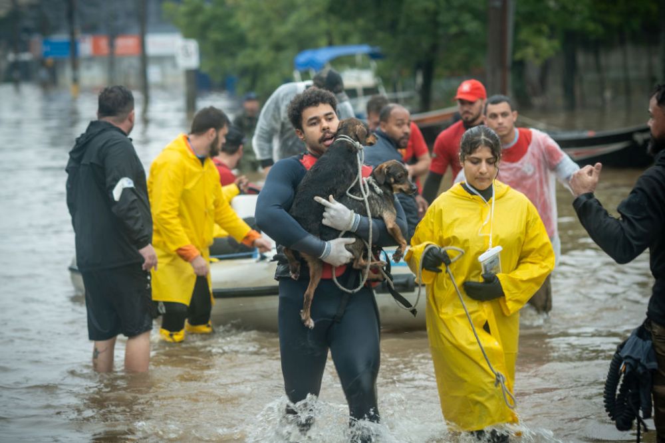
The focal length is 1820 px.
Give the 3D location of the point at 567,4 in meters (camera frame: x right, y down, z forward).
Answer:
(7.53, -6.94, 58.28)

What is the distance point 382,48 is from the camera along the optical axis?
53.0 meters

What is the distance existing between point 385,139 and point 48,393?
356 centimetres

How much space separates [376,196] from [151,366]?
220 inches

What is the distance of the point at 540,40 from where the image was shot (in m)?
56.4

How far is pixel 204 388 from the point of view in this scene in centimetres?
1309

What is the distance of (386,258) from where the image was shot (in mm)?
9219

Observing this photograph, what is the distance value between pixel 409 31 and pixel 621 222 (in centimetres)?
4438

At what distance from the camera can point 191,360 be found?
1456cm

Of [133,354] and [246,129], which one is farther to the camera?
[246,129]

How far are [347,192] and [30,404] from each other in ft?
15.1

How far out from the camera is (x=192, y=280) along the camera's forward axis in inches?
566

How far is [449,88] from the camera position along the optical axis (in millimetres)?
60219

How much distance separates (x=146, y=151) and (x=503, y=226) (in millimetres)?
37138

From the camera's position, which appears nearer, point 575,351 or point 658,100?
point 658,100

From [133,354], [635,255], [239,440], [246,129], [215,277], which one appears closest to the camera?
[635,255]

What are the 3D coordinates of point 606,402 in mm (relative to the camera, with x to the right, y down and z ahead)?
(1318, 869, 8742)

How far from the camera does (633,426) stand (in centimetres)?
1098

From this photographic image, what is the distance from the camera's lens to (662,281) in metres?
8.23

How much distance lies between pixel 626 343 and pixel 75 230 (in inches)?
205

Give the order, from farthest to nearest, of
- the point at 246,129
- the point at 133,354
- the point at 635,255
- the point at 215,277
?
1. the point at 246,129
2. the point at 215,277
3. the point at 133,354
4. the point at 635,255

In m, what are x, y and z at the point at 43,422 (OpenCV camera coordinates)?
(-1.87, 1.30, 11.79)

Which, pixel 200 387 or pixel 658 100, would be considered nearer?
pixel 658 100
